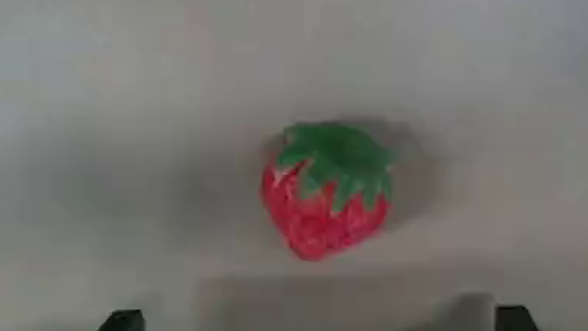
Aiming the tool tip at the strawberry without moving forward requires 0.2 centimeters to the right and 3.9 centimeters up.
